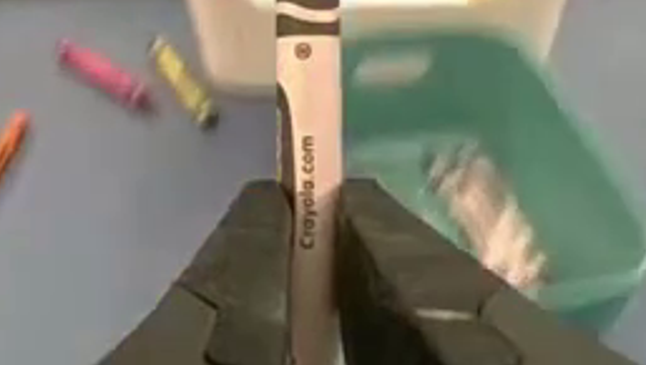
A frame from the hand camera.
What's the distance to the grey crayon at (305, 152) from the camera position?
That's 10.7 cm.
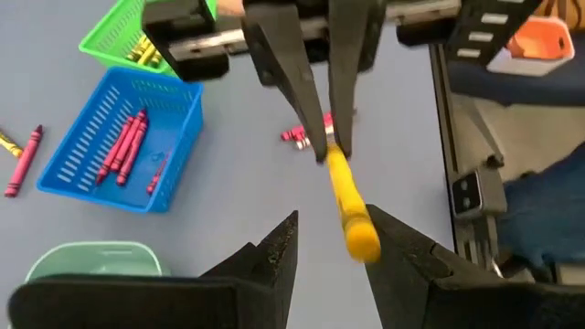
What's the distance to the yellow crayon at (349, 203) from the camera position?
That's 10.0 cm.
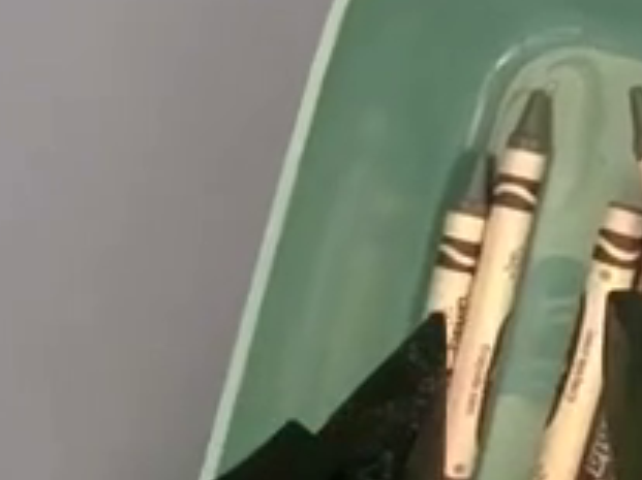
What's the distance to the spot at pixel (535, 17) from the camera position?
That's 18.2 cm.
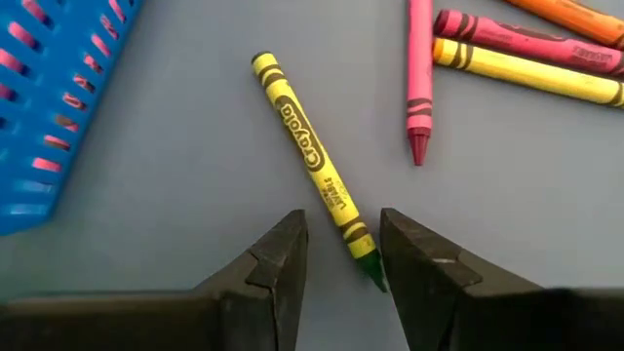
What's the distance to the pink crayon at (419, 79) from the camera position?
That's 11.2 cm.
